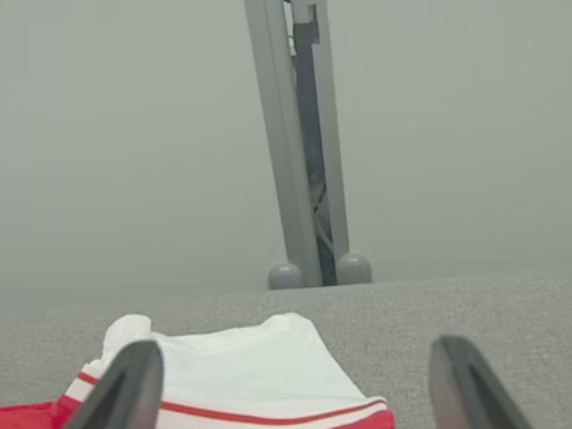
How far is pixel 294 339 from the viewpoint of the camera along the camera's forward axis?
0.37 meters

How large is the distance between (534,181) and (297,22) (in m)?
0.29

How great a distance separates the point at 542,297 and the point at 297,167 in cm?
36.7

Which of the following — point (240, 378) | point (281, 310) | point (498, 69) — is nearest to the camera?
point (240, 378)

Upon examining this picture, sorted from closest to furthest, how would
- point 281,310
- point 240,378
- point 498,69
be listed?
point 240,378
point 281,310
point 498,69

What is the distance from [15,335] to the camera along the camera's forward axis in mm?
428

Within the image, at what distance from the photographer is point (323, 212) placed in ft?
2.43

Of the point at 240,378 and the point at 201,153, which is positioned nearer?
the point at 240,378

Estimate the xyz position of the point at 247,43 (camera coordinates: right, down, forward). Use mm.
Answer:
(-38, -162, 667)

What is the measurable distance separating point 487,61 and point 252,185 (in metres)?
0.26

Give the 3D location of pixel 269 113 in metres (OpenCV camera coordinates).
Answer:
(-0.018, -0.100, 0.693)

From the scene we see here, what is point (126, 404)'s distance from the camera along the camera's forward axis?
0.09 meters

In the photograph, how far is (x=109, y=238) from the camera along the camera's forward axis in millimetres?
751

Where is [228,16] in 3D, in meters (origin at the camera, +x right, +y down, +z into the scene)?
(-0.055, -0.184, 0.657)

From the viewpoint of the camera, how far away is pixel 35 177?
72.8cm

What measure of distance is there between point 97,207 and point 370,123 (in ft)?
1.01

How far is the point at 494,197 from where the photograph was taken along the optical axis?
2.317 ft

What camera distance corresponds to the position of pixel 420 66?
663 millimetres

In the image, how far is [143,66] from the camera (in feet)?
2.23

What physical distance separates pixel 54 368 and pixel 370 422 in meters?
0.20

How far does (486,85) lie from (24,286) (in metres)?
0.56
